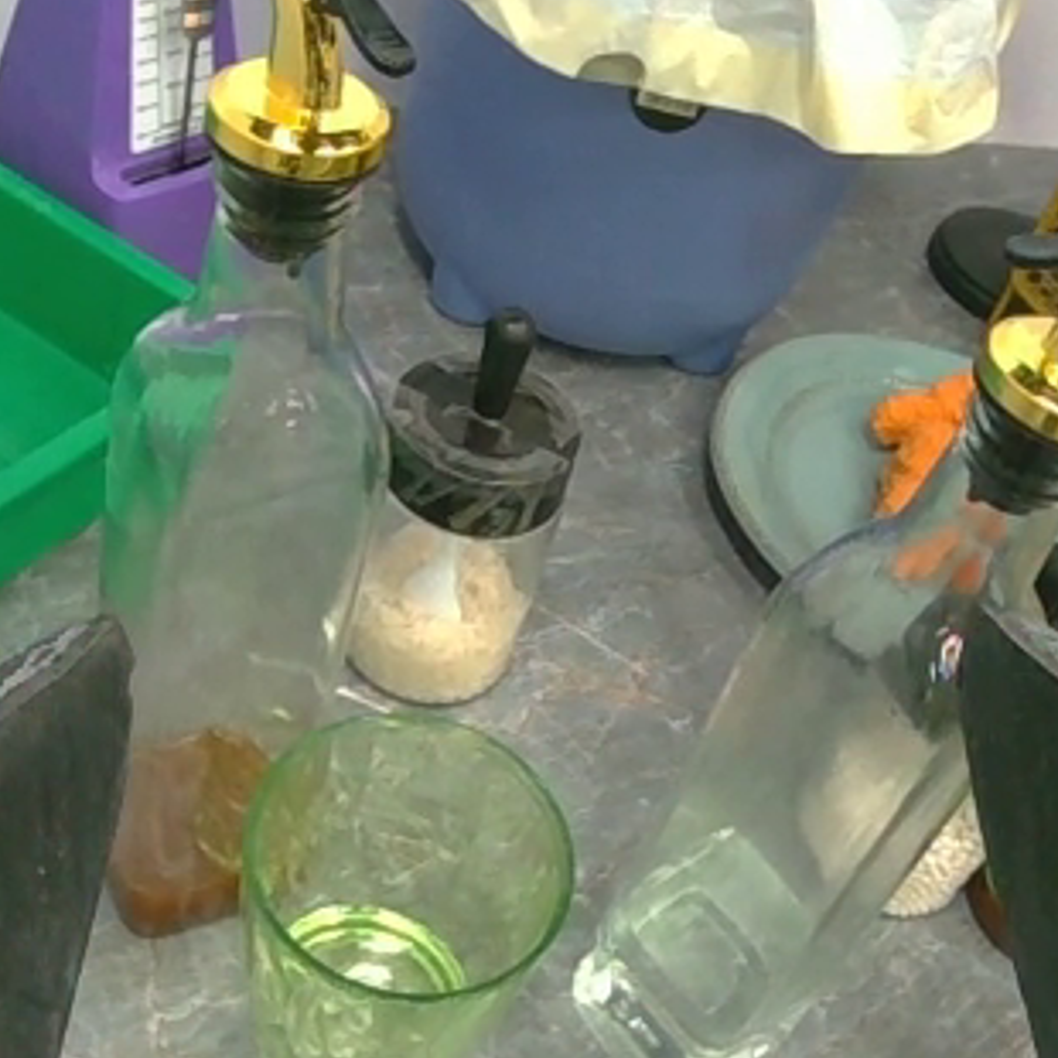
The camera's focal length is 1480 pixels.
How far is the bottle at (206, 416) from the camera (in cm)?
32.3
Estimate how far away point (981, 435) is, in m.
0.28
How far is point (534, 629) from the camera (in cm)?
55.3
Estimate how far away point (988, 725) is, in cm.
14.0
